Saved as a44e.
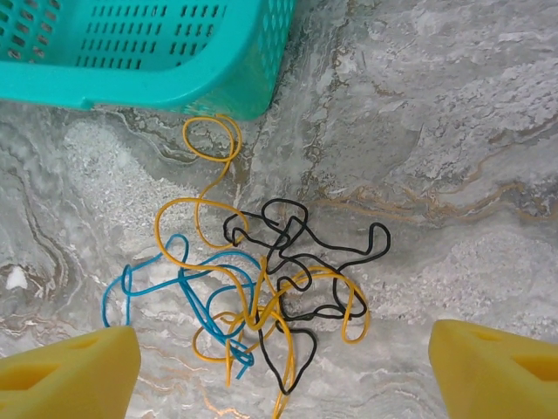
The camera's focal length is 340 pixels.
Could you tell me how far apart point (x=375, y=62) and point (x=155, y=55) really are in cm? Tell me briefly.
roughly 16.0 centimeters

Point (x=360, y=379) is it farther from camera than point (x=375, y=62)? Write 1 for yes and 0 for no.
0

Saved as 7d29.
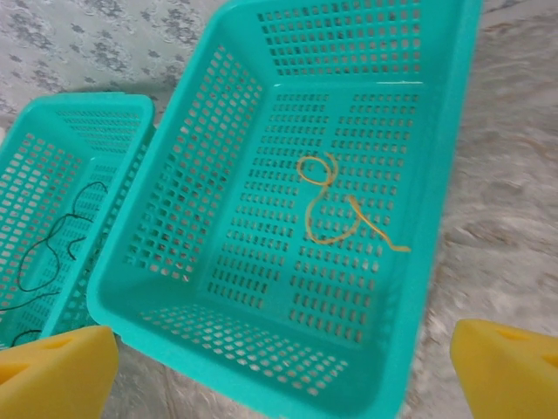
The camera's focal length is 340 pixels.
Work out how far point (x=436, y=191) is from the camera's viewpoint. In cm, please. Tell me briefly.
About 20.5 centimeters.

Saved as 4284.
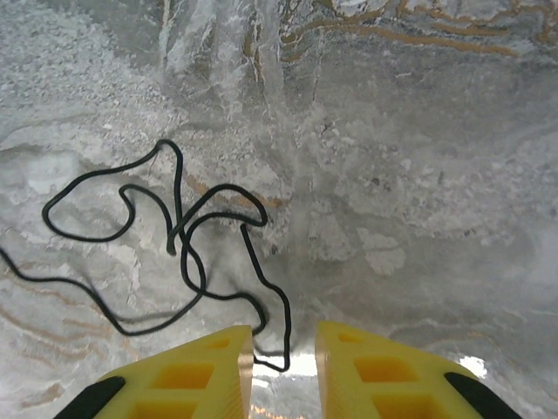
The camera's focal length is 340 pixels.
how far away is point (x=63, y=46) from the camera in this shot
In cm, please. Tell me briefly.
12.4 centimeters.

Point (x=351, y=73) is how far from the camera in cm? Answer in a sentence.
The camera is 10.3 centimeters from point (x=351, y=73).

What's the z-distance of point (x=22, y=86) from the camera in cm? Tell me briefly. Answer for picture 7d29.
49.2 centimeters.

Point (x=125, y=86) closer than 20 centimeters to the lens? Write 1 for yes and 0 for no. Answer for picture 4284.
1

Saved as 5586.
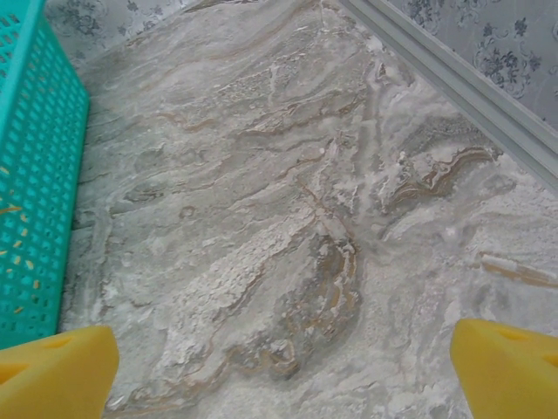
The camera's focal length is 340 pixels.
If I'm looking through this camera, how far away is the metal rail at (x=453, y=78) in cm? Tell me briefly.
About 30.2 centimeters.

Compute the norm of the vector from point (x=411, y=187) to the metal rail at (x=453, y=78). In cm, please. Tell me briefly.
Estimated: 12.7 centimeters.

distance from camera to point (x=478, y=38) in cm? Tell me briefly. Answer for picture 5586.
Maybe 31.8 centimeters.

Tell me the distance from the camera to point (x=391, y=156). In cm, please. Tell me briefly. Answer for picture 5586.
Depth: 26.5 centimeters.

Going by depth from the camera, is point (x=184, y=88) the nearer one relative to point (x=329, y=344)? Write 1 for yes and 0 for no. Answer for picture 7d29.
0

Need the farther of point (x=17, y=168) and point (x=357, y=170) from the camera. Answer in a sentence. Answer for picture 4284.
Point (x=17, y=168) is the farther one.

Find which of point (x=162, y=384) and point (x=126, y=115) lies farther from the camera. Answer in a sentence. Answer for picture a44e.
Point (x=126, y=115) is the more distant one.

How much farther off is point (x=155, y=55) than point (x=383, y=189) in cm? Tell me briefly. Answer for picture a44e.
By about 6.1 centimeters.

